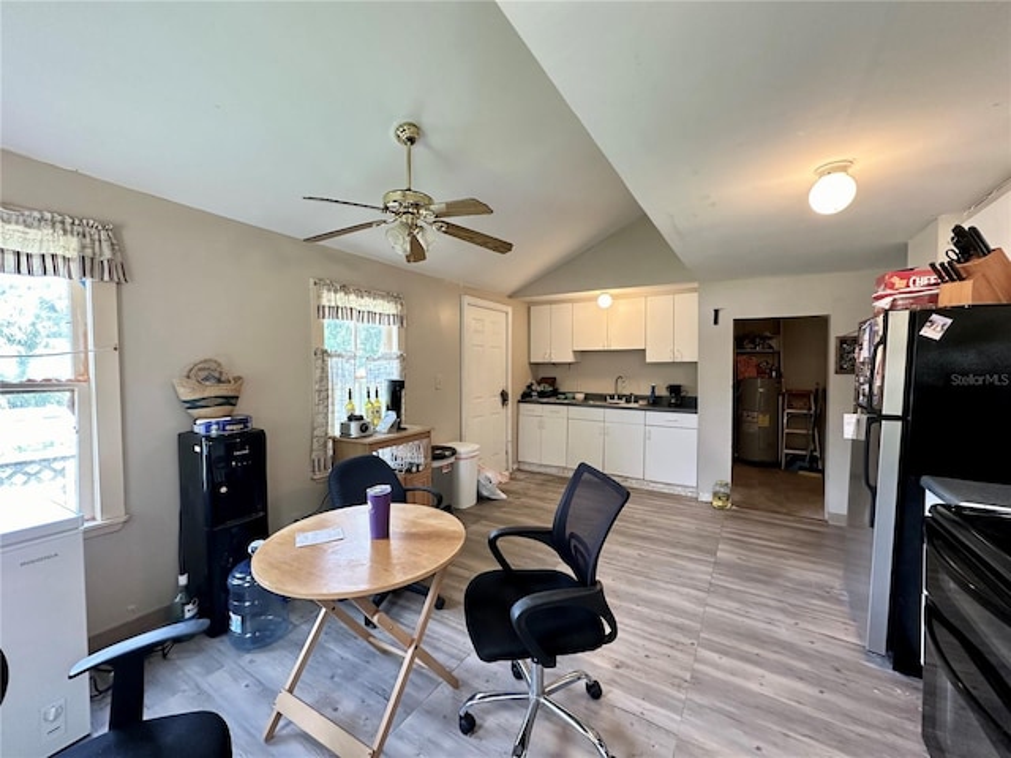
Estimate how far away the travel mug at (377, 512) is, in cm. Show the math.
Edge pixels: (378, 485), (378, 540)
Real size ≈ 23.0 cm
Size in the image = 540 − 485 = 55 px
Focal length ≈ 410 px
Depth = focal length × real size / size in the image = 410 × 23.0 / 55 = 171.5 cm
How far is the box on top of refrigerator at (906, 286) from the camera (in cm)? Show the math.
Edge pixels: (873, 292), (940, 285)
Real size ≈ 33.9 cm
Size in the image = √((940 − 873)² + (292 − 285)²) = 67 px
Depth = focal length × real size / size in the image = 410 × 33.9 / 67 = 207.4 cm
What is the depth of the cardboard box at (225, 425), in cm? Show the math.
Edge pixels: (192, 428), (251, 423)
Real size ≈ 33.1 cm
Size in the image = √((251 − 192)² + (428 − 423)²) = 59 px
Depth = focal length × real size / size in the image = 410 × 33.1 / 59 = 230.0 cm
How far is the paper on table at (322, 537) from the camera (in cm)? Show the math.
Edge pixels: (294, 541), (344, 533)
Real size ≈ 21.2 cm
Size in the image = √((344 − 294)² + (541 − 533)²) = 51 px
Depth = focal length × real size / size in the image = 410 × 21.2 / 51 = 170.4 cm
